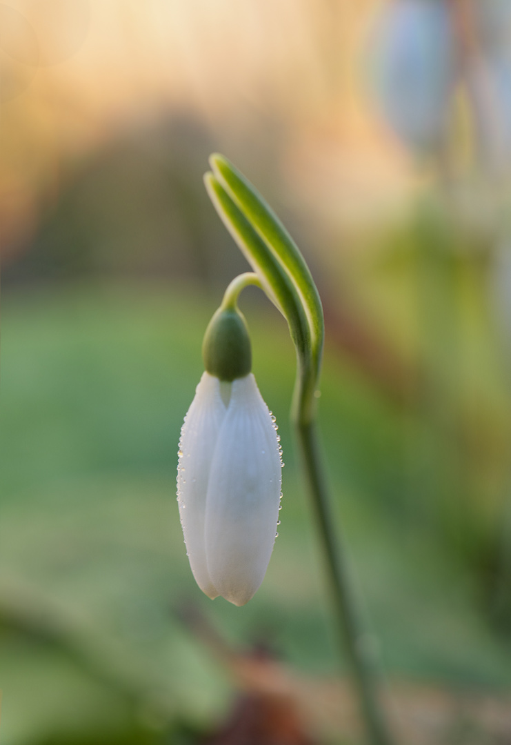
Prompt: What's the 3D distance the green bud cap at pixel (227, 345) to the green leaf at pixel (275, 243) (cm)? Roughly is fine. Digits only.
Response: 1

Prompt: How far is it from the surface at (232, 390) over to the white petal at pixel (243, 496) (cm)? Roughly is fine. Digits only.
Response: 1

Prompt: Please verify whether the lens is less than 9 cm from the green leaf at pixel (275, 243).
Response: No

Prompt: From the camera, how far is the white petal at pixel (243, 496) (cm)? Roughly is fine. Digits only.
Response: 11

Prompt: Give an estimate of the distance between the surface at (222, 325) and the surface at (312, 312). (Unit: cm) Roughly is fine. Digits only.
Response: 1

